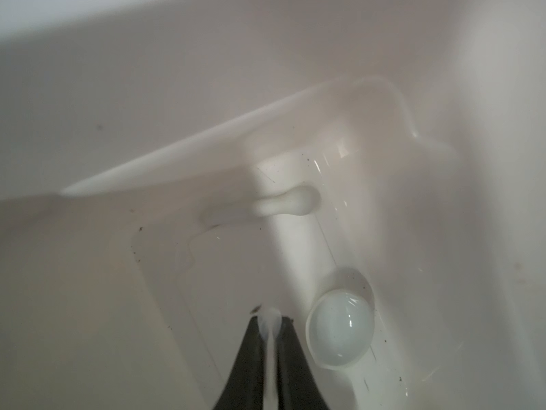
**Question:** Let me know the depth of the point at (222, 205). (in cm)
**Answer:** I'd estimate 20.3 centimetres.

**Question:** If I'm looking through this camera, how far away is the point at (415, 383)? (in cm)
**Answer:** That's 26.0 centimetres.

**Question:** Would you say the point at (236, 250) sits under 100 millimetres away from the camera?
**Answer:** no

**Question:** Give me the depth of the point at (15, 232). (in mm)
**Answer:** Close to 167 millimetres.

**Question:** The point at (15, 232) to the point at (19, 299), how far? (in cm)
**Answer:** They're about 4.6 centimetres apart.

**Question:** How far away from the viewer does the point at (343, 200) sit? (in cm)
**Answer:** That's 23.1 centimetres.

